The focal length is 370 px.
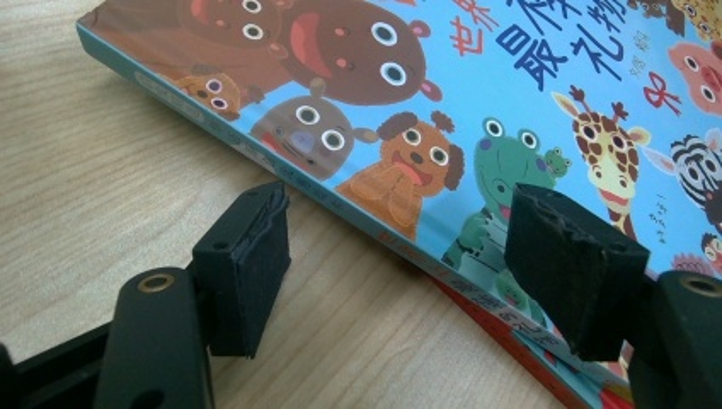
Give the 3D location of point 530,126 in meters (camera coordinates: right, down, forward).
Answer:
(0.063, -0.029, 0.136)

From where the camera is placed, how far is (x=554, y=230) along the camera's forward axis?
76 mm

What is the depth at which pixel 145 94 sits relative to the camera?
109 mm

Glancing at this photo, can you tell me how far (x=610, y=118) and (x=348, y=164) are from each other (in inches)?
5.60

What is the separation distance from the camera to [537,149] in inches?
5.18

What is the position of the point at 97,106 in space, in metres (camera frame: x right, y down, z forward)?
(-0.074, -0.028, 0.103)

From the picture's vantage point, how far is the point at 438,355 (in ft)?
0.367

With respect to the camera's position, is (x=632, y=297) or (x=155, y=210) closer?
(x=632, y=297)

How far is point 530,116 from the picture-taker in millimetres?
139

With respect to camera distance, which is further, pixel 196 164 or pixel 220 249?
pixel 196 164

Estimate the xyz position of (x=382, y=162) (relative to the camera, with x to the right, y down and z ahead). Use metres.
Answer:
(0.006, -0.011, 0.096)

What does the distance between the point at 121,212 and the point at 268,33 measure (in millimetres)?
61

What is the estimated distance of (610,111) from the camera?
0.556 ft

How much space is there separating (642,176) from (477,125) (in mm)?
95

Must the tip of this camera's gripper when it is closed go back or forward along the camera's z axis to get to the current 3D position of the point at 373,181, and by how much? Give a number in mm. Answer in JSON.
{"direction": "back", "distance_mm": 20}

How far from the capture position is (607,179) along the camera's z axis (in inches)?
5.74

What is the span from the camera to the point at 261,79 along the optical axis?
9.2cm

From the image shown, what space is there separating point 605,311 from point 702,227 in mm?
145

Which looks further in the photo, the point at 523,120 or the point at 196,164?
the point at 523,120

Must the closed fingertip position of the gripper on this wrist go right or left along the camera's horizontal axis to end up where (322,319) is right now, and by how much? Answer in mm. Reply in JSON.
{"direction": "left", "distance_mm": 20}

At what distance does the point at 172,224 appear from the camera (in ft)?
0.326

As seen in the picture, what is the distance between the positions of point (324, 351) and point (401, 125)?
66 mm

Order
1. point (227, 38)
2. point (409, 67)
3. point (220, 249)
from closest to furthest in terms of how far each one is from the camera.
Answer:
1. point (220, 249)
2. point (227, 38)
3. point (409, 67)

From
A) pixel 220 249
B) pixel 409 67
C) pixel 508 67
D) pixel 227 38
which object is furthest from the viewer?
pixel 508 67

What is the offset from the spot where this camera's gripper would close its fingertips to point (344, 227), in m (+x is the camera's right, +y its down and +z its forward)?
(-0.015, 0.000, 0.003)

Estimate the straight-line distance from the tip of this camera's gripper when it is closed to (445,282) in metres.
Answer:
0.023

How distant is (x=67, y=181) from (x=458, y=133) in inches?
4.28
